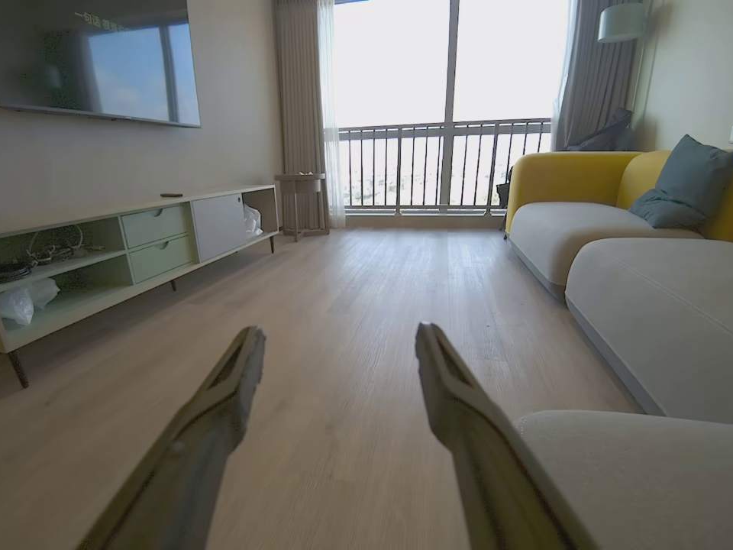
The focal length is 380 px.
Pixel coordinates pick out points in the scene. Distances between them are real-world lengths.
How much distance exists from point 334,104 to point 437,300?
2.154 meters

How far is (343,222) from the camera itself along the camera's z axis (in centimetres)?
336.6

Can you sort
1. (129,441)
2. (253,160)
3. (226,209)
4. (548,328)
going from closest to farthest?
1. (129,441)
2. (548,328)
3. (226,209)
4. (253,160)

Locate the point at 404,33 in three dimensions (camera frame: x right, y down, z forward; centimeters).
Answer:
(29.9, -190.7, 298.9)

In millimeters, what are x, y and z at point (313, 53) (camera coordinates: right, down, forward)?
(-414, -1736, 2920)

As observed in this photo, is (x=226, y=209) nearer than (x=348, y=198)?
Yes

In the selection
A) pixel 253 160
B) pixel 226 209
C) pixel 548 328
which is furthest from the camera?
pixel 253 160

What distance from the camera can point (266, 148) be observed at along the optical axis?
2.950 meters

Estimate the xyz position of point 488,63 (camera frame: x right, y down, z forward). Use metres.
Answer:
(0.933, -1.623, 2.950)

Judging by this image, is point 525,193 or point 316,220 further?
point 316,220

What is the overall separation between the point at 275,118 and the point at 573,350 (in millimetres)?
2752

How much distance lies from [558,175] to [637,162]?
0.374 meters

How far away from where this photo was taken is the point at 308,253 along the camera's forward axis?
2.575 meters

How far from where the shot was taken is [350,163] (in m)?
3.370

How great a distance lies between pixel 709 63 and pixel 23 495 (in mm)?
3019

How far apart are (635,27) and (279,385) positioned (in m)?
3.033

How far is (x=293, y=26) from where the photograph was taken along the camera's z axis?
2898mm

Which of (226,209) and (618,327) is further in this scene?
(226,209)

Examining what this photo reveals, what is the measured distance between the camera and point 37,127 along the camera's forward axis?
1313 millimetres

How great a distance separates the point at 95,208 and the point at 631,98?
10.598 ft

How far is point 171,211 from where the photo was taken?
1.610 metres

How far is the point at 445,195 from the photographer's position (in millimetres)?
3307

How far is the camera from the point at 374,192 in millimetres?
3406
